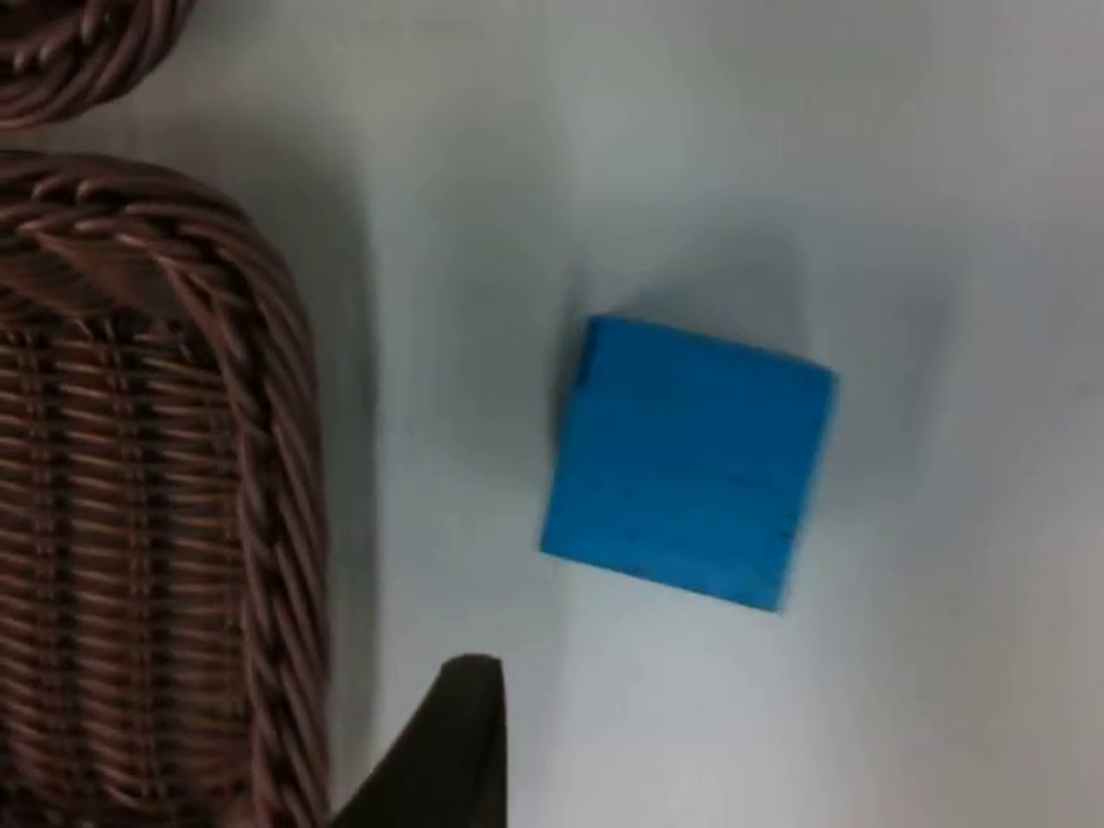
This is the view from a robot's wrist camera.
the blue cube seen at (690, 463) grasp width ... 2.0 inches
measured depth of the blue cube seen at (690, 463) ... 8.2 inches
